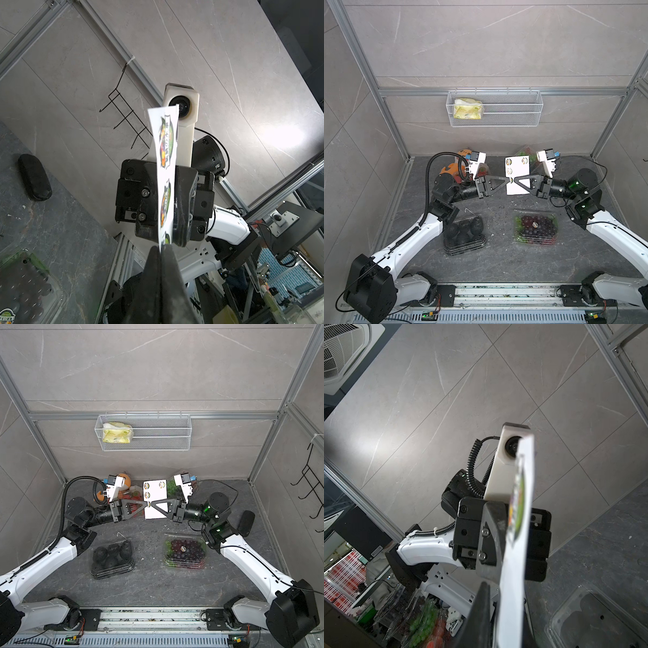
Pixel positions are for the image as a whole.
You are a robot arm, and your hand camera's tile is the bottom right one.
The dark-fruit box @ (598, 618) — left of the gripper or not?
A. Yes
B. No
B.

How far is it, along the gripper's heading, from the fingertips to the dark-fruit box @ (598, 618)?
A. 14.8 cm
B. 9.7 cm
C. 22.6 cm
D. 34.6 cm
A.

